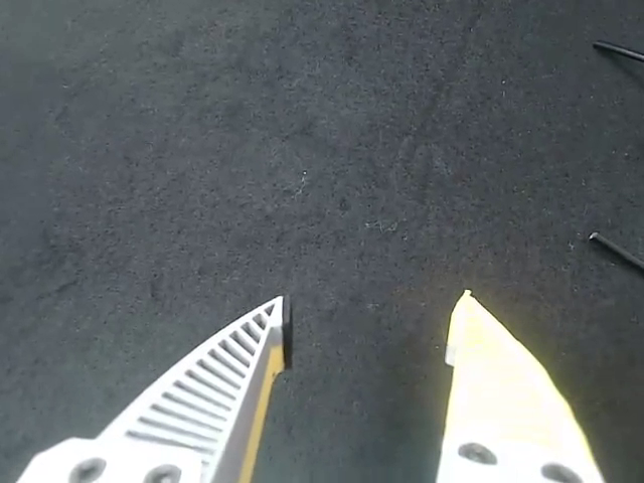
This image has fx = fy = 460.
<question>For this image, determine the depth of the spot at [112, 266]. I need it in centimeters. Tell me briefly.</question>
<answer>Around 19.9 cm.</answer>
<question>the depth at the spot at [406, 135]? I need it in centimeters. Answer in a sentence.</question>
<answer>It's roughly 22.2 cm from the lens.</answer>
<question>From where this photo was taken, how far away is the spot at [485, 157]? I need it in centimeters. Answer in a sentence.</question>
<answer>It's about 21.6 cm away.</answer>
